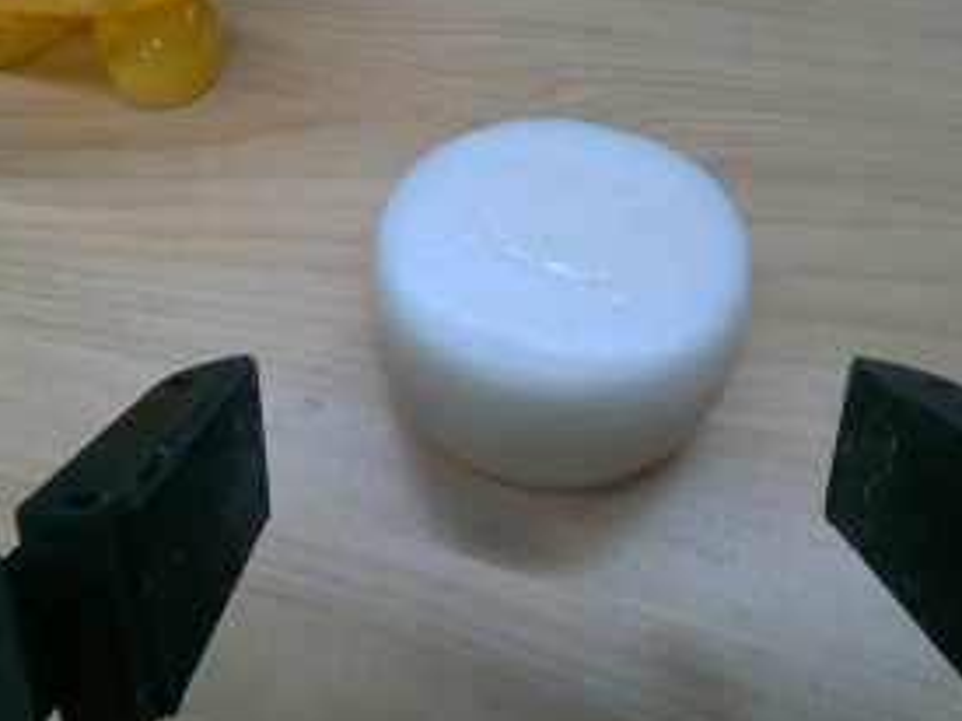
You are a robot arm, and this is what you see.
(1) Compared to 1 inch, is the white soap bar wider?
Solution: yes
